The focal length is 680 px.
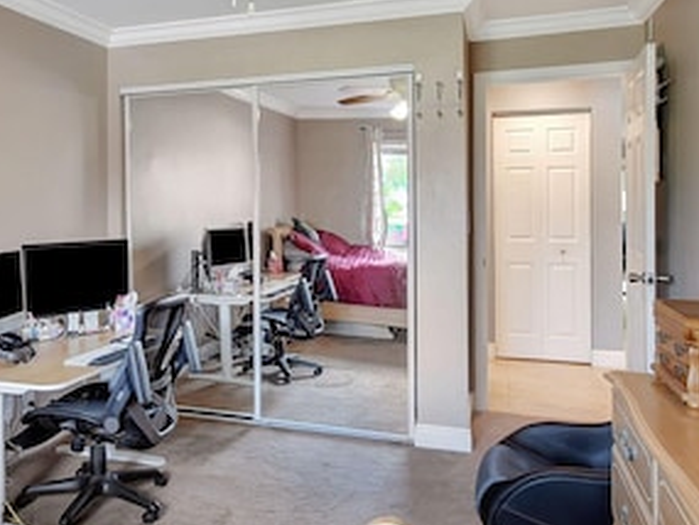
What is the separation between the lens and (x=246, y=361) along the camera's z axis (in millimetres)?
4609

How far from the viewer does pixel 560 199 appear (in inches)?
239

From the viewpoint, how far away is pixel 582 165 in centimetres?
601

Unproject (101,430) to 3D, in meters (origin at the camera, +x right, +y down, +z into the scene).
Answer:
(-1.10, 0.74, 2.93)

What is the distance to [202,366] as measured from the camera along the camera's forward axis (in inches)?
185

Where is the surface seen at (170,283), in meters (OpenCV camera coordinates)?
(-1.23, 0.14, 4.50)

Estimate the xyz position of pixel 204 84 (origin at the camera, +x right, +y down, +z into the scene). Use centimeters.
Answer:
(-96, -117, 426)

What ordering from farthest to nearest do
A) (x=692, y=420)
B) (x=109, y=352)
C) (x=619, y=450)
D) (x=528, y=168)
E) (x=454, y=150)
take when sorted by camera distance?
(x=528, y=168) > (x=454, y=150) > (x=109, y=352) > (x=619, y=450) > (x=692, y=420)

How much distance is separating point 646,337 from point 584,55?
1.81 m

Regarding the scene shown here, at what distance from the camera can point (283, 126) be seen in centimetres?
433

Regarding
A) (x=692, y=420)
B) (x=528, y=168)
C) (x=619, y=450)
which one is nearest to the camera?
(x=692, y=420)

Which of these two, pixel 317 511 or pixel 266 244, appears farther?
pixel 266 244

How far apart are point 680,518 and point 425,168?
8.75 feet

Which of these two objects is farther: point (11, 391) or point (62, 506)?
point (62, 506)

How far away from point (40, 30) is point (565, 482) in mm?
3426

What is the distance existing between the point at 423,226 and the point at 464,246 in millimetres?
253

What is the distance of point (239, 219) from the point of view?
4359 mm

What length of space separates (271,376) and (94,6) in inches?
107

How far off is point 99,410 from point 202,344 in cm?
166

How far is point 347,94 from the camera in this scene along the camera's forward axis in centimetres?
420

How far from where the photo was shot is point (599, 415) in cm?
502

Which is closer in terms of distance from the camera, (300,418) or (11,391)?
(11,391)

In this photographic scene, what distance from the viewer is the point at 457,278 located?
13.4ft
